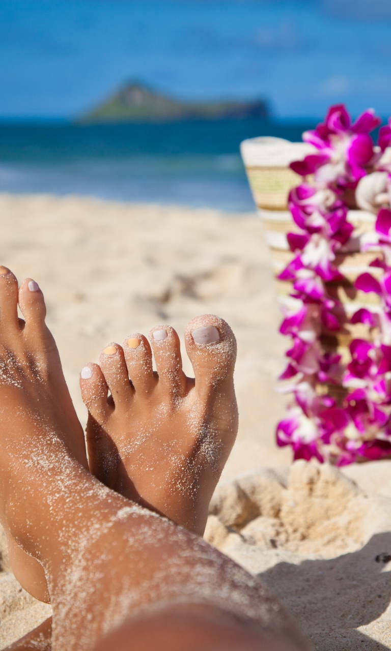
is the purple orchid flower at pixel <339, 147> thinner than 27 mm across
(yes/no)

no

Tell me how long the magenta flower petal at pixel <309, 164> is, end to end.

29 mm

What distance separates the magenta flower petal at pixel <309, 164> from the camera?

721 mm

